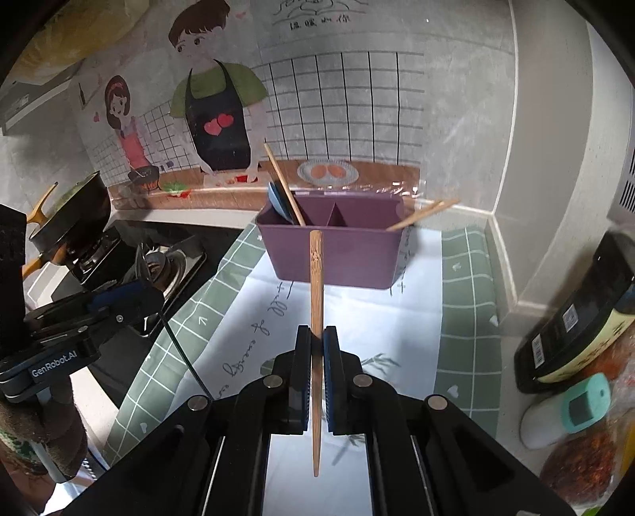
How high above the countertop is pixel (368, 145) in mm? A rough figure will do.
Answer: 147 mm
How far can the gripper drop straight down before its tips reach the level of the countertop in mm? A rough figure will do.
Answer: 158 mm
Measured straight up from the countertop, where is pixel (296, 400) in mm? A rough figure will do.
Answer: 197 mm
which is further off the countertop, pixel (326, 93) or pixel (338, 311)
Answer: Pixel (326, 93)
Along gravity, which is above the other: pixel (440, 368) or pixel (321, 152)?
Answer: Pixel (321, 152)
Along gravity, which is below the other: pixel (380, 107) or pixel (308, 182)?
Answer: Pixel (308, 182)
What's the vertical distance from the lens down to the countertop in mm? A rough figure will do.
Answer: 276 mm
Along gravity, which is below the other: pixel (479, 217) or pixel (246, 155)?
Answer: Pixel (479, 217)
